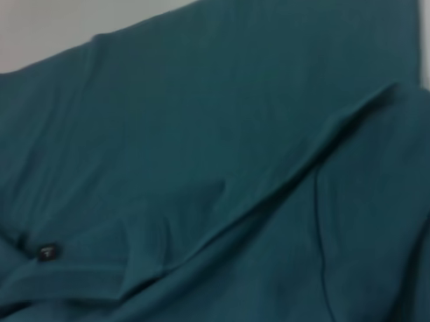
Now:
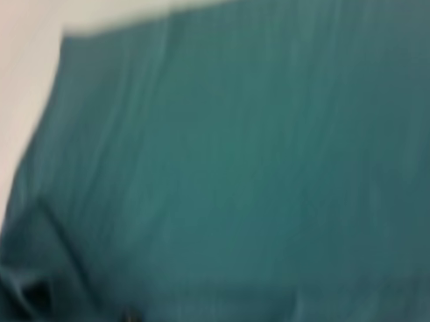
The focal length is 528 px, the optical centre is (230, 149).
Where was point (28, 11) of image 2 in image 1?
out of view
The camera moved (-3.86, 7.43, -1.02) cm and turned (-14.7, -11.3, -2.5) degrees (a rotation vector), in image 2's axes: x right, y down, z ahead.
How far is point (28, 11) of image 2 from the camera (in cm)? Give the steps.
Match in image 1: out of view, so can't triangulate
Depth by eye ≈ 74.5 cm
